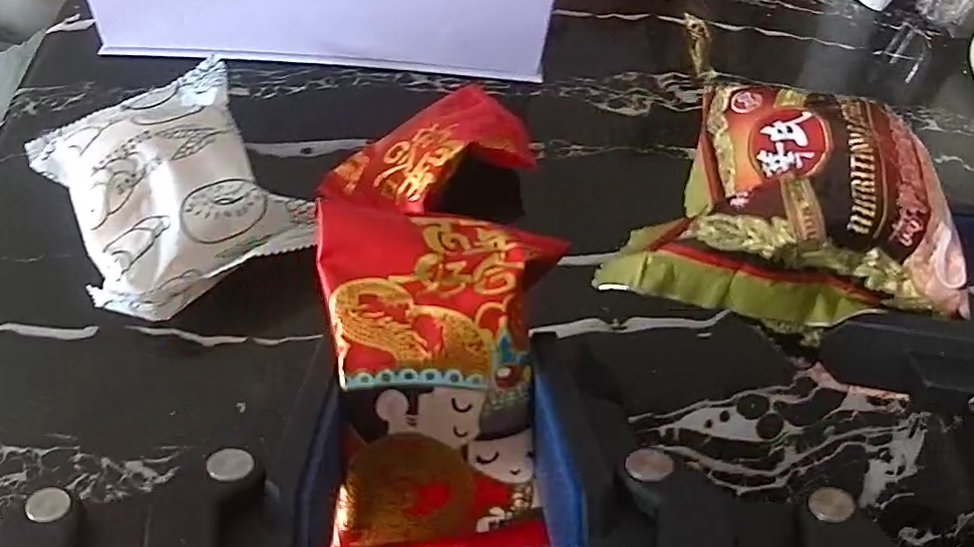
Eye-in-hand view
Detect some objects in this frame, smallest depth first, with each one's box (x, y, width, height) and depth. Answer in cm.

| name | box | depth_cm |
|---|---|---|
| green brown snack packet | [595, 85, 371, 247] | 10.1 |
| white snack packet | [26, 58, 289, 263] | 18.4 |
| small red packet | [318, 84, 217, 130] | 21.9 |

